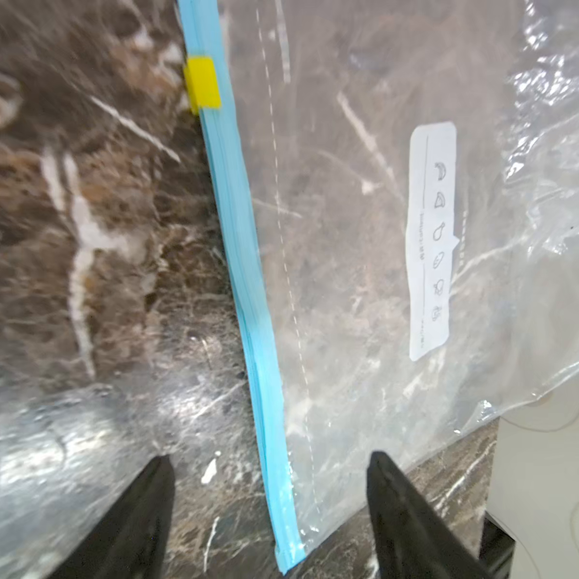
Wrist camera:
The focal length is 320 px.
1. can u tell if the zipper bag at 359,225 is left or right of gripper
right
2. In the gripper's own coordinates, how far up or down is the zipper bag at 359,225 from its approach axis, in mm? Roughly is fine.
up by 42 millimeters
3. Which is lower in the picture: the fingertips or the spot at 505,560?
the spot at 505,560
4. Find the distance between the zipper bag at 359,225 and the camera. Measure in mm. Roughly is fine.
around 160 millimeters
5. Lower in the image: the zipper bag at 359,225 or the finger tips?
the finger tips
